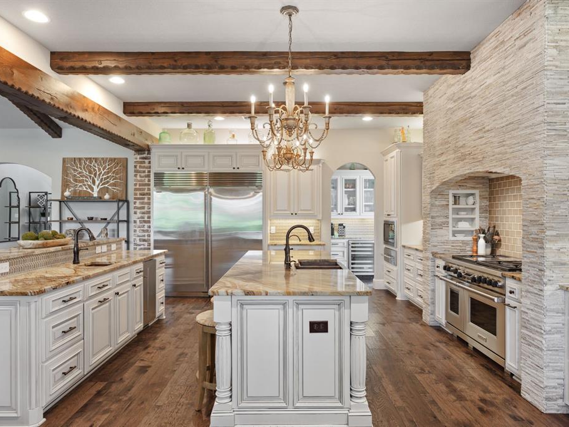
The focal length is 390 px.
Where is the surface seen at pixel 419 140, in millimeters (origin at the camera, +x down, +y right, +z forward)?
(-1314, 2437, 7014)

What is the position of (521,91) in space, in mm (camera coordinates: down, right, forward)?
(-951, 1848, 3032)

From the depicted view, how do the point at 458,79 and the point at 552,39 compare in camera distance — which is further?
the point at 458,79

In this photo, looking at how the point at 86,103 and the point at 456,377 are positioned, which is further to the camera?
the point at 86,103

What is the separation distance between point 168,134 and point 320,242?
3.22 m

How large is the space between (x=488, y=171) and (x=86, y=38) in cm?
387

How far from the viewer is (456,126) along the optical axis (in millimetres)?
4149

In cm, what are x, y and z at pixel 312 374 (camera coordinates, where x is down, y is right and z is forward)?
(106, 18, 257)

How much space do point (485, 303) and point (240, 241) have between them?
3869 millimetres

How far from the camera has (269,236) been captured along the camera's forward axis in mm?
6784

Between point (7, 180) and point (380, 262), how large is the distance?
886 centimetres

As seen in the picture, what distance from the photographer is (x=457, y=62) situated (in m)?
3.85

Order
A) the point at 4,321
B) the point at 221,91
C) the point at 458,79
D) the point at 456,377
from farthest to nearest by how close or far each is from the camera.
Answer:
the point at 221,91, the point at 458,79, the point at 456,377, the point at 4,321

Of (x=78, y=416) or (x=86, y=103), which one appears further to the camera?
(x=86, y=103)

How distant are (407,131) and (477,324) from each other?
12.5 feet

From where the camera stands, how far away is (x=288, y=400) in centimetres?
257

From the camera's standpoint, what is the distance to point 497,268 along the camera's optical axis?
135 inches

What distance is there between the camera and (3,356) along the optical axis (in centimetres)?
254

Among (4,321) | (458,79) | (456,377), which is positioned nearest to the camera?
(4,321)

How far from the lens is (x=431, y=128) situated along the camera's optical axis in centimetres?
484

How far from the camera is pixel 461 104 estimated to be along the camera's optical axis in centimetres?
404

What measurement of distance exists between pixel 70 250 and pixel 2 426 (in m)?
1.80

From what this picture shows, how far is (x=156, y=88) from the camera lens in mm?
4955
